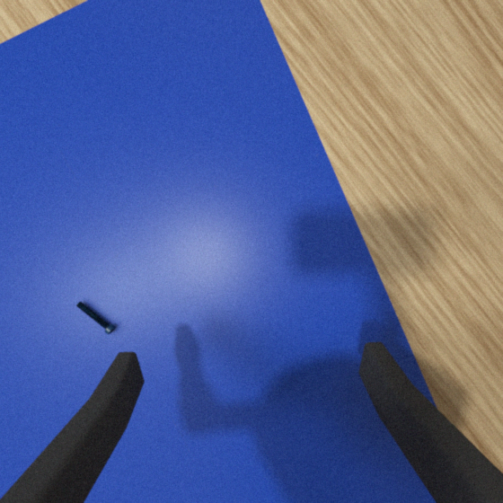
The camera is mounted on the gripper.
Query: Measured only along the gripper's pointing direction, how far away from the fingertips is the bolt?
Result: 4.6 cm
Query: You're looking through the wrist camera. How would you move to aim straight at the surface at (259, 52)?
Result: Right 0.8 cm, up 14.4 cm
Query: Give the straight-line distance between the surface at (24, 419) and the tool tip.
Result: 17.1 cm
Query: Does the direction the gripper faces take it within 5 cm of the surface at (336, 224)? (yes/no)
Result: No
